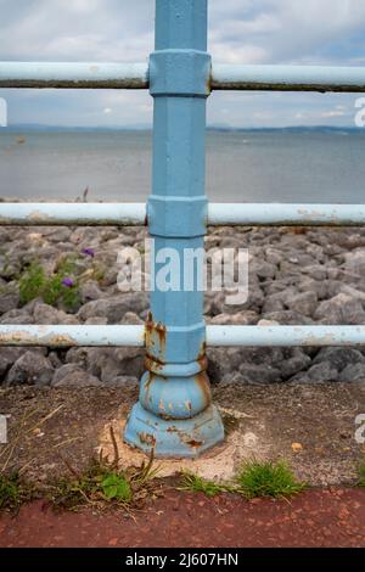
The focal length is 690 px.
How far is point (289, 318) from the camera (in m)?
2.643
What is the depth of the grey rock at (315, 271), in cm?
360.9
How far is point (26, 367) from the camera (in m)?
2.260
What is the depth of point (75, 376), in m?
2.176
